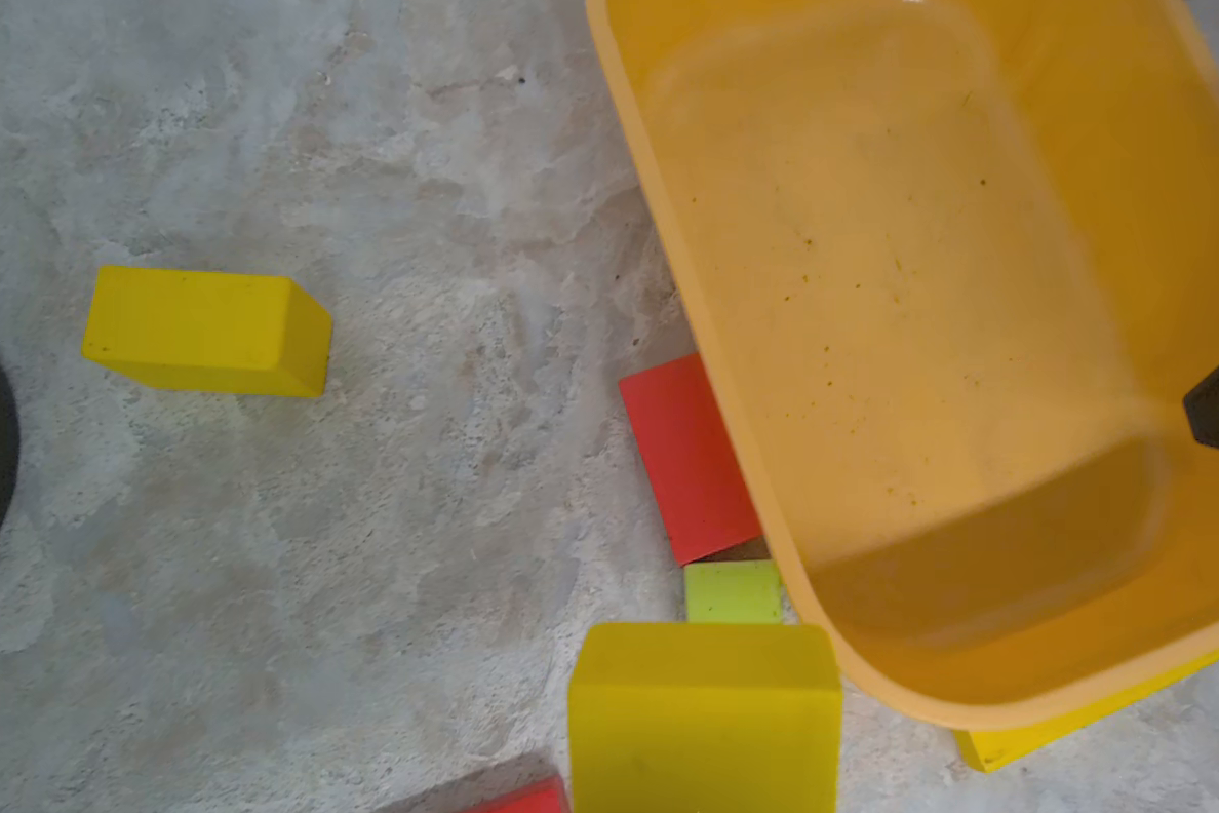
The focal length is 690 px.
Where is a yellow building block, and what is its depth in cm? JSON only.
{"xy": [700, 707], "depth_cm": 7.7}
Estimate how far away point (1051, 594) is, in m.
0.222
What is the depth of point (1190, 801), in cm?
21.7
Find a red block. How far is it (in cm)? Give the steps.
Location: (707, 510)
Opposite edges: (657, 367), (720, 551)
Apparent size = √((720 − 657)² + (551 − 367)²) = 194 px
Real size ≈ 5.7 cm
Distance = focal length × real size ÷ apparent size = 690 × 5.7 ÷ 194 = 20.3 cm
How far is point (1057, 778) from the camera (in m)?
0.216
